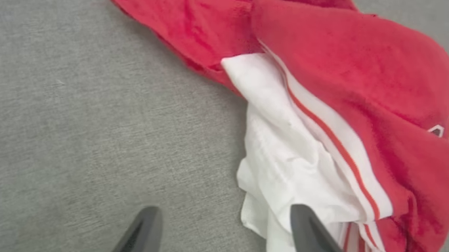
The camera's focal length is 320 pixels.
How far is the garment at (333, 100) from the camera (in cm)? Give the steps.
True span ≈ 12.6 cm
Opposite edges: (246, 150), (436, 43)
Span in pixels = sqrt((436 - 246)^2 + (150 - 43)^2) = 218 px
Distance from the camera = focal length * true span / span in pixels = 320 * 12.6 / 218 = 18.5 cm
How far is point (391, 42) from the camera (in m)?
0.179
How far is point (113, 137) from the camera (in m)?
0.192
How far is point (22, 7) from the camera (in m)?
0.210
